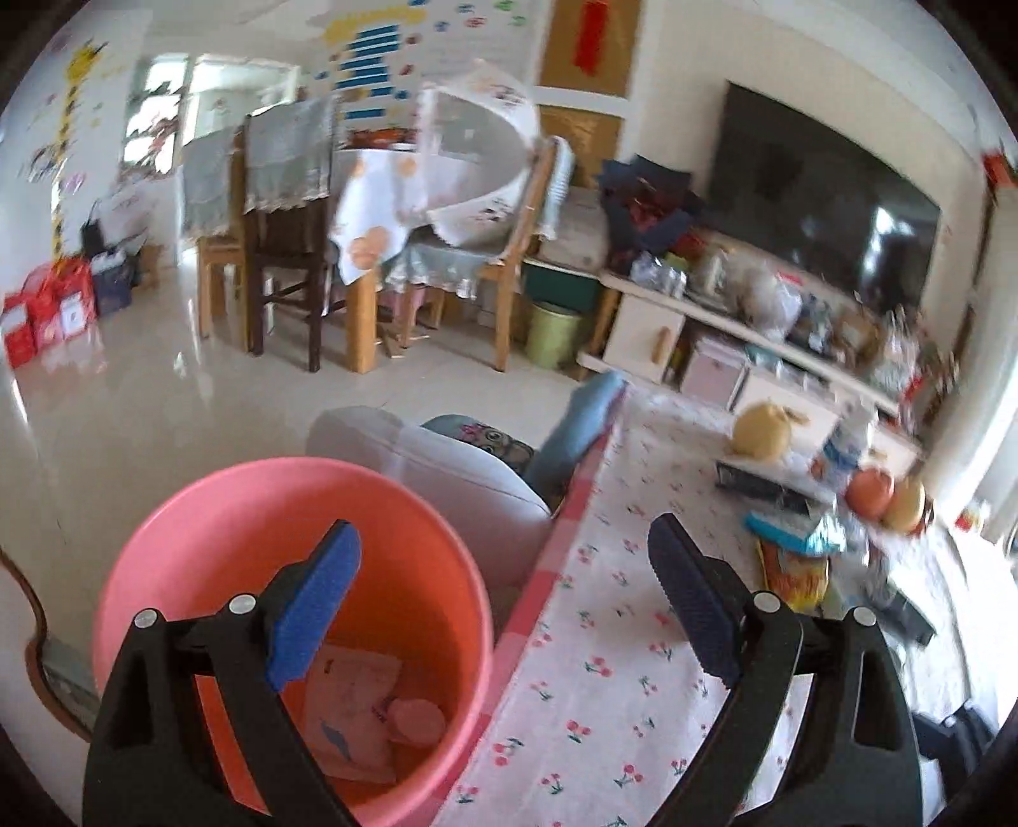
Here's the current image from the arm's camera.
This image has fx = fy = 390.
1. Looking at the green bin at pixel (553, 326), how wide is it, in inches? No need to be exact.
8 inches
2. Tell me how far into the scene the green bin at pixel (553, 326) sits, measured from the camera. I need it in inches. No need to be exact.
60 inches
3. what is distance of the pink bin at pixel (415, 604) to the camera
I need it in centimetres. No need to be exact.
23 centimetres
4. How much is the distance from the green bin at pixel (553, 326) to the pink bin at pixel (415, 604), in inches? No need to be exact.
55 inches
